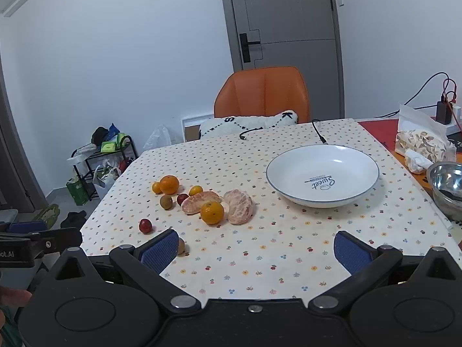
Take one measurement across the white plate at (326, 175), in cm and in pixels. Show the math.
Actual span: about 20.1 cm
Opposite edges: (266, 176), (378, 176)
Span in the image = 378 - 266 = 112 px
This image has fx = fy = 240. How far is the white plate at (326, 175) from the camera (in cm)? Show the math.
Distance from the camera = focal length * actual span / span in the image = 240 * 20.1 / 112 = 43.1 cm
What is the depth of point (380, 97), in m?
1.33
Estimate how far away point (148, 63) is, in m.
1.71
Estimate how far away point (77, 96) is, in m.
1.74
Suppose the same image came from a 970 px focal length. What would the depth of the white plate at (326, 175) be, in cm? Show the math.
Distance from the camera = focal length * actual span / span in the image = 970 * 20.1 / 112 = 174.1 cm
